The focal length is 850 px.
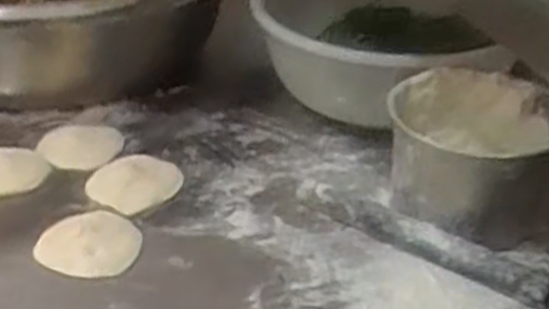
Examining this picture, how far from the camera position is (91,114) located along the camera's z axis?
37.18 inches

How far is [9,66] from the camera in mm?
923

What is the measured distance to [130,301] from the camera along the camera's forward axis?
2.260ft

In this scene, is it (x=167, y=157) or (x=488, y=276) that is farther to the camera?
(x=167, y=157)

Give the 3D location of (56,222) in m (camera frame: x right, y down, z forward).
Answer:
(-0.200, 0.063, 0.773)

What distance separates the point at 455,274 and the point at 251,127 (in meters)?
0.311

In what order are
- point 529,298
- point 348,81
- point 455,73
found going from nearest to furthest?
point 529,298, point 455,73, point 348,81

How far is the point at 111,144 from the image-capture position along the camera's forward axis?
0.882 metres

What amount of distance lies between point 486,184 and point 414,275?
99 millimetres

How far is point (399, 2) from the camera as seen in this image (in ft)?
3.393

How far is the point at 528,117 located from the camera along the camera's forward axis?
0.801 m

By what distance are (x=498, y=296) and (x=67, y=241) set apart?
0.365m

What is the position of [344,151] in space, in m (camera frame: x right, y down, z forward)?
(0.072, -0.003, 0.893)

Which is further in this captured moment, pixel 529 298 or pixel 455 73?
pixel 455 73

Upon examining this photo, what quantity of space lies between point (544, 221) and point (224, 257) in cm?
28.6

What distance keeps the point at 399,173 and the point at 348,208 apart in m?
0.056

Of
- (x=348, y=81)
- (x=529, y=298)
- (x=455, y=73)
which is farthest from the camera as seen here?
(x=348, y=81)

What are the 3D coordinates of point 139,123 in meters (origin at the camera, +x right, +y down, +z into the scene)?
(-0.153, -0.035, 0.956)

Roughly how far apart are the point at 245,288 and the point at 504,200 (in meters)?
0.233

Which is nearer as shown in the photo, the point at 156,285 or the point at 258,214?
the point at 156,285

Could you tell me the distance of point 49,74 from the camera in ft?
3.143

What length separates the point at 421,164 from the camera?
729 millimetres

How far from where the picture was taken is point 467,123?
0.814 m
